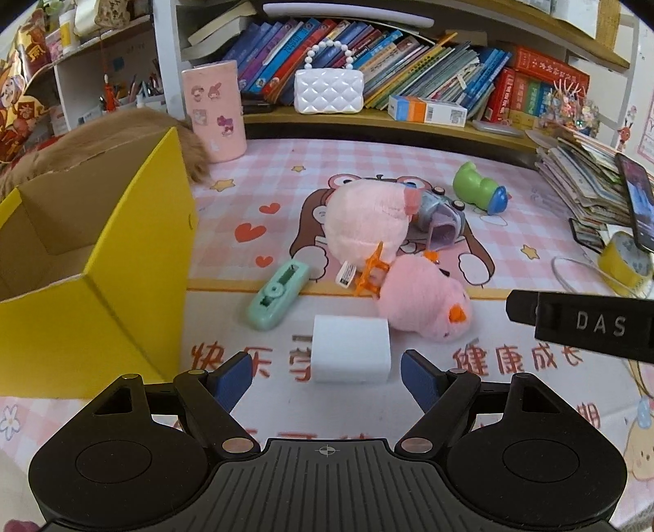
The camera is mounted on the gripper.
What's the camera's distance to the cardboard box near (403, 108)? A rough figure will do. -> 47 cm
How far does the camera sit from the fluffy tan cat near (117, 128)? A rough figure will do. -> 34 cm
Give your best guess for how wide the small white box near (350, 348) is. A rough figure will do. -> 5 cm
